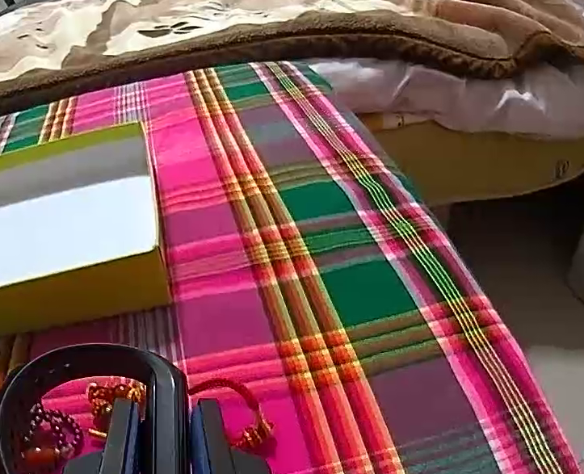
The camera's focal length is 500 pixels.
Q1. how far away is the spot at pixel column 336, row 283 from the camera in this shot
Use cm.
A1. Around 23.8 cm.

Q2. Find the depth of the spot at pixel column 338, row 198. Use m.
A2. Around 0.292 m.

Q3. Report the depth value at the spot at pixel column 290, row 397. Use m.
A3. Around 0.186 m.

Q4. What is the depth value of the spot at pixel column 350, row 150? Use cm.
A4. Around 33.8 cm.

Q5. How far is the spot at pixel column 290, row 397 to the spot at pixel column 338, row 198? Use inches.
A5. Around 5.4 in.

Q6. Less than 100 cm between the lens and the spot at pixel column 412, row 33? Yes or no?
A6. Yes.

